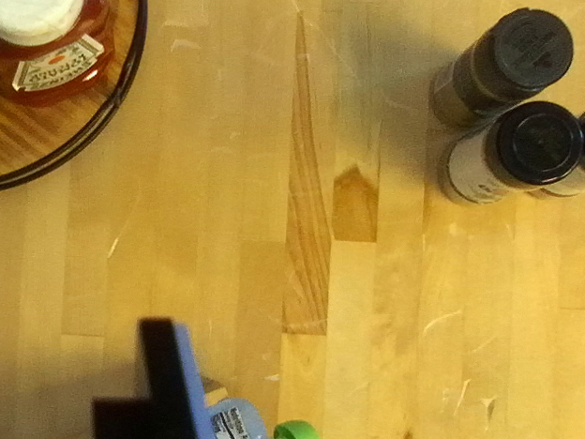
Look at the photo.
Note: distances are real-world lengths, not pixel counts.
Query: The point at [238, 142] and the point at [363, 0]: distance? Roughly is fine.
Result: 120 mm
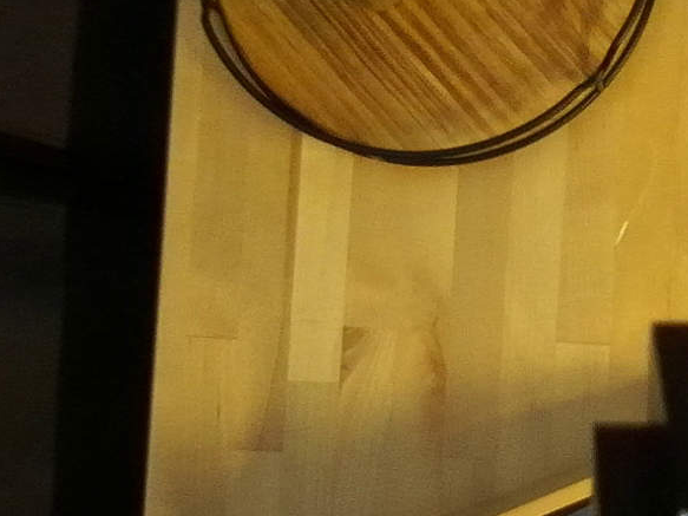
Query: The point at [319, 324] and the point at [286, 479]: distance? Roughly is fine.
Result: 84 mm
